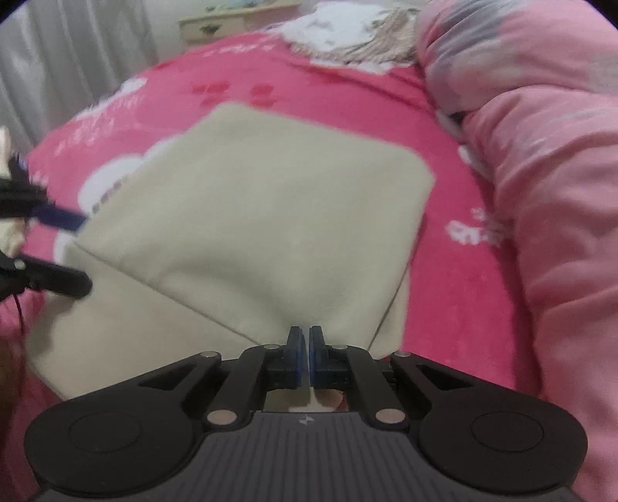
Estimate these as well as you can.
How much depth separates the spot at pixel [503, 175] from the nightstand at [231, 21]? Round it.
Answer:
about 77 cm
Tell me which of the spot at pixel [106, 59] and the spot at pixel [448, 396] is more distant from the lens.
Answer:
the spot at pixel [106, 59]
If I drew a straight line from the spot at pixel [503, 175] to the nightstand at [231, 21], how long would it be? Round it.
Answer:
about 142 cm
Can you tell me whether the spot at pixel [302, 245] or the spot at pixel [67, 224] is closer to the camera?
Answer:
the spot at pixel [302, 245]
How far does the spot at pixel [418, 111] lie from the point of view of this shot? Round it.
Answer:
about 37 cm
